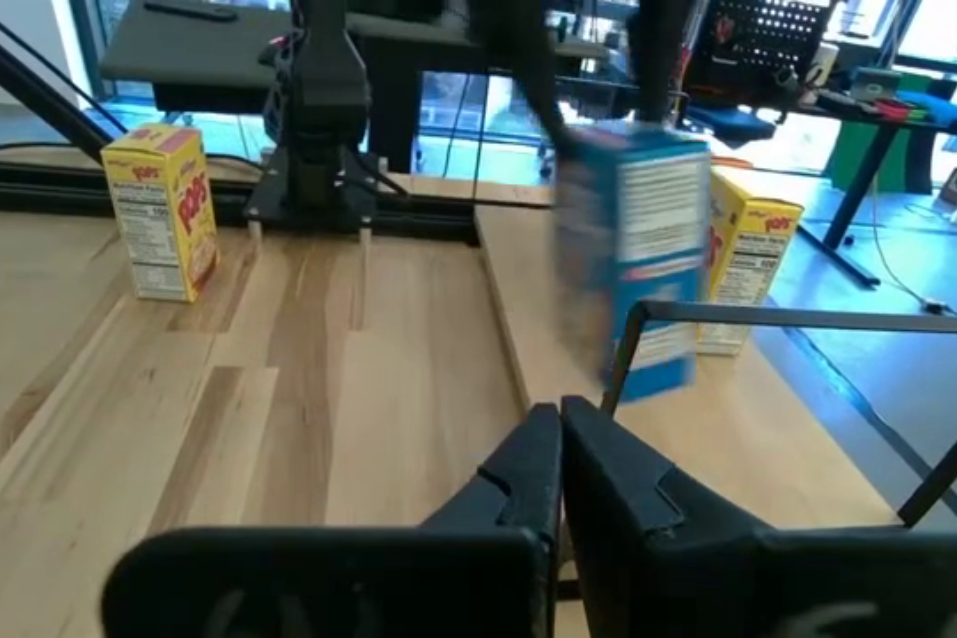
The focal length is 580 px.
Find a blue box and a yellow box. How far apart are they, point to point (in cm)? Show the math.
Blue box: at (633, 186), depth: about 22.2 cm
Yellow box: at (156, 158), depth: about 39.7 cm
Gap in the image plane: about 29.9 cm
Depth gap = 39.7 - 22.2 = 17.5 cm
Straight-line distance = sqrt(gap in the image plane^2 + depth gap^2) = sqrt(29.9^2 + 17.5^2) = 34.6 cm
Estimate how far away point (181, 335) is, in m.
0.427
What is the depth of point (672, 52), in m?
0.263
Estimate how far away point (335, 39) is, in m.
0.499
